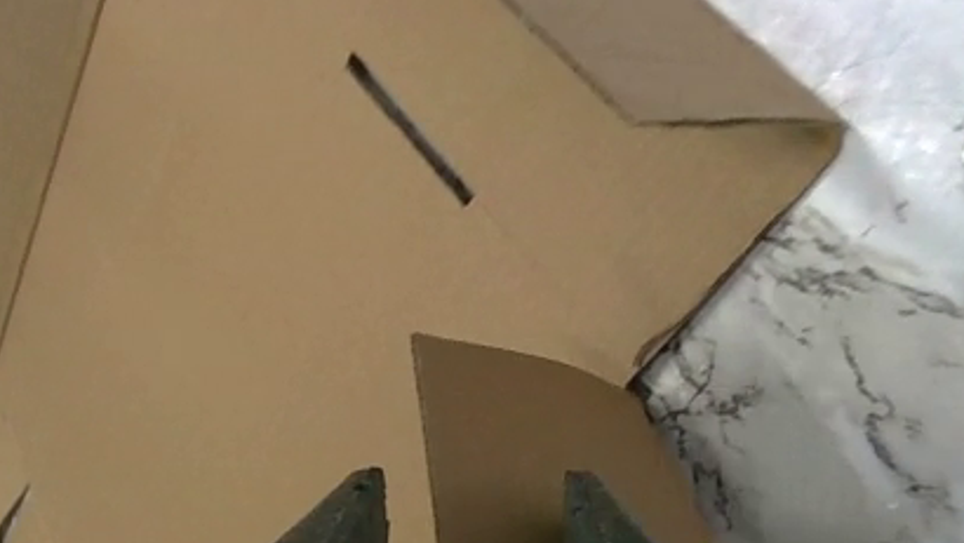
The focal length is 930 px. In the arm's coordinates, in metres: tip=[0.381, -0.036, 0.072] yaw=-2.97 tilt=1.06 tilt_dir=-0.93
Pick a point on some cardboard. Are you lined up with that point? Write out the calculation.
Cardboard: pixel (513, 419)
Where the gripper would land if lowered straight down: (472, 494)
Error right in the image: about -0.005 m, ignoring height (the point only appears right of the landing spot because of the viewpoint)
Error up in the image: about 0.012 m
Image right, in the arm's axes = (cos(yaw), sin(yaw)) = (cos(-2.97), sin(-2.97)) = (-0.985, -0.171)
Image up, in the arm's axes = (-sin(yaw), cos(yaw)) = (0.171, -0.985)
Move = error right * image right + error up * image up = -0.005 * (-0.985, -0.171) + 0.012 * (0.171, -0.985) = (0.007, -0.011) m
New position = tip + move = (0.381, -0.036) + (0.007, -0.011) = (0.388, -0.047) m
Distance to move = sqrt(0.007^2 + (-0.011)^2) = 0.013 m
Lined up (within 0.02 m)? 0.013 < 0.02, so yes
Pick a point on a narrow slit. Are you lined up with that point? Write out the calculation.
Narrow slit: pixel (356, 66)
Where the gripper would land if lowered straight down: (472, 494)
Error right in the image: about -0.094 m
Error up in the image: about 0.110 m
Image right, in the arm's axes = (cos(yaw), sin(yaw)) = (cos(-2.97), sin(-2.97)) = (-0.985, -0.171)
Image up, in the arm's axes = (-sin(yaw), cos(yaw)) = (0.171, -0.985)
Move = error right * image right + error up * image up = -0.094 * (-0.985, -0.171) + 0.110 * (0.171, -0.985) = (0.111, -0.092) m
New position = tip + move = (0.381, -0.036) + (0.111, -0.092) = (0.492, -0.128) m
Distance to move = sqrt(0.111^2 + (-0.092)^2) = 0.144 m
Lined up (within 0.02 m)? 0.144 >= 0.02, so no
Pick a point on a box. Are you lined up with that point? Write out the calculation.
Box: pixel (121, 165)
Where the gripper would land if lowered straight down: (472, 494)
Error right in the image: about -0.224 m
Error up in the image: about 0.105 m
Image right, in the arm's axes = (cos(yaw), sin(yaw)) = (cos(-2.97), sin(-2.97)) = (-0.985, -0.171)
Image up, in the arm's axes = (-sin(yaw), cos(yaw)) = (0.171, -0.985)
Move = error right * image right + error up * image up = -0.224 * (-0.985, -0.171) + 0.105 * (0.171, -0.985) = (0.239, -0.065) m
New position = tip + move = (0.381, -0.036) + (0.239, -0.065) = (0.620, -0.101) m
Distance to move = sqrt(0.239^2 + (-0.065)^2) = 0.248 m
Lined up (within 0.02 m)? 0.248 >= 0.02, so no
